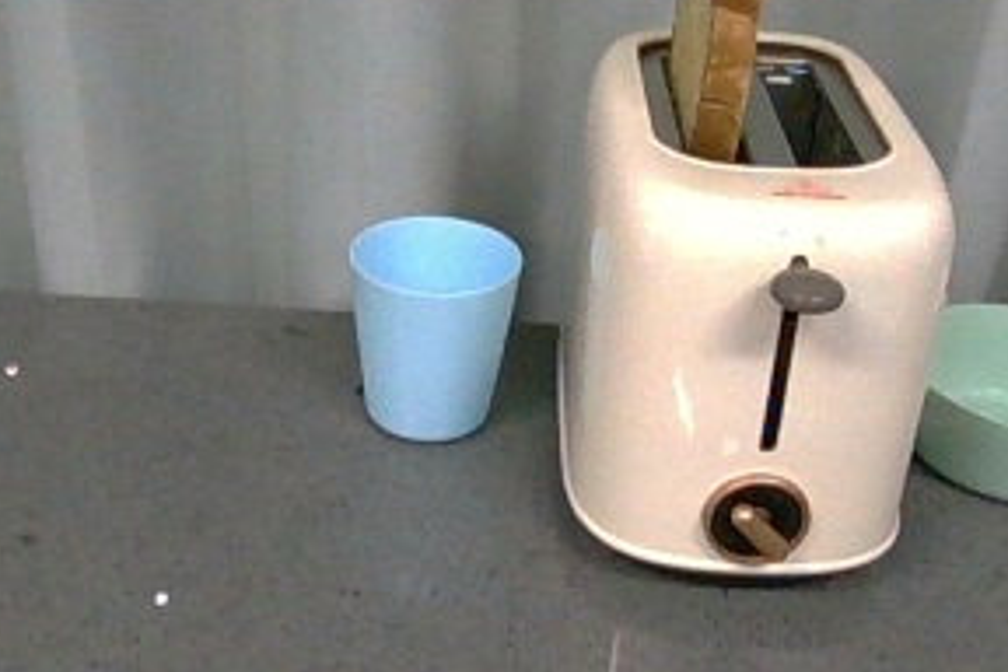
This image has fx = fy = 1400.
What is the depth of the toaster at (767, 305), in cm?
51.1
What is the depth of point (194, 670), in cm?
50.9
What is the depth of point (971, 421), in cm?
60.5
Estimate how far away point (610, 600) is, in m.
0.550
